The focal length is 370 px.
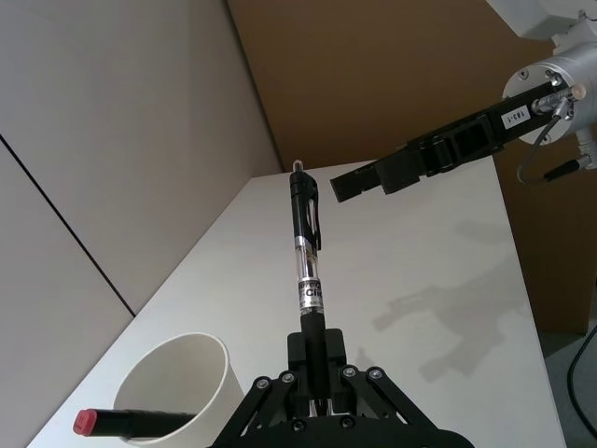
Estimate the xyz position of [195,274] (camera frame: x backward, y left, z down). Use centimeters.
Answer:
(-56.1, 16.0, 8.6)

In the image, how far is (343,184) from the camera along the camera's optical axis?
0.262 metres

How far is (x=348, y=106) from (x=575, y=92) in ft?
1.950

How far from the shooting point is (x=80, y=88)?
0.471 metres

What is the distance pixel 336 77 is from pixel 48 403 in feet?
2.357

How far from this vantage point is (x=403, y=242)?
1.707 feet

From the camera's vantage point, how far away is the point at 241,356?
399mm

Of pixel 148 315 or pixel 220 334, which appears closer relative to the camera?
pixel 220 334

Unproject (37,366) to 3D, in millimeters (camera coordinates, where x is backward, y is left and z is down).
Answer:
(-395, 284, 160)

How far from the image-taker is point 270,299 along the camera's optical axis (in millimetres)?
471

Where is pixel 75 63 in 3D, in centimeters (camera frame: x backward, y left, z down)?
(-46.6, 28.8, -19.9)

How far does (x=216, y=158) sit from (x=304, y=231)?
1.887 feet

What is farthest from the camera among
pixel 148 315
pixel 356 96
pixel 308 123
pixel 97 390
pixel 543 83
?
pixel 308 123

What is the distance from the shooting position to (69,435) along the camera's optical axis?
37.3 cm

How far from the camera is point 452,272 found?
44.9cm

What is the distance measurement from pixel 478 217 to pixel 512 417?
1.038ft

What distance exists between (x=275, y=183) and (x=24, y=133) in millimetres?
468

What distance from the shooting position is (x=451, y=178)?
0.663 metres

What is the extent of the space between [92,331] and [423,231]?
0.463 m

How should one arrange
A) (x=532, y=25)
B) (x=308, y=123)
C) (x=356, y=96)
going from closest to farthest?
(x=532, y=25) < (x=356, y=96) < (x=308, y=123)

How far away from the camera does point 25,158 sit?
404 millimetres

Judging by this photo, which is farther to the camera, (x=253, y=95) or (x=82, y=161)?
(x=253, y=95)

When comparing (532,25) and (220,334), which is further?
(220,334)
